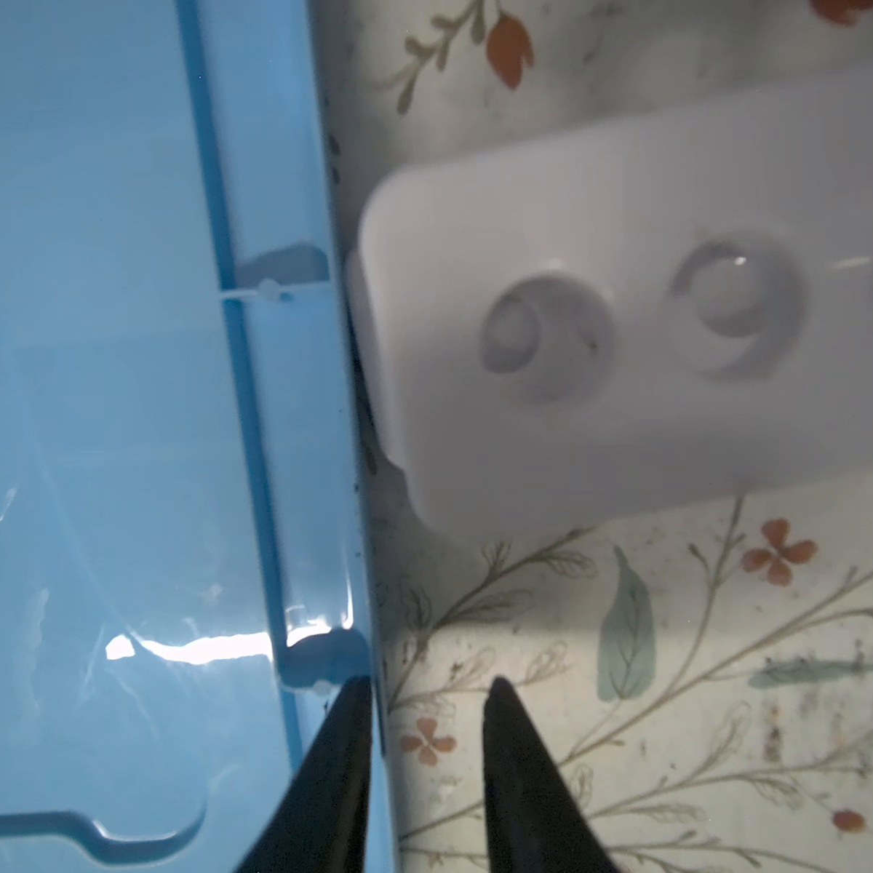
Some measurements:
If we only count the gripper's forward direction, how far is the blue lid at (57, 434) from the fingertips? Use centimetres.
2.6 cm
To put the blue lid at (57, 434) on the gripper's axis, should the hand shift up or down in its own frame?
up
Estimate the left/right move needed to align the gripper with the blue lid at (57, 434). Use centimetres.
7.3 cm left
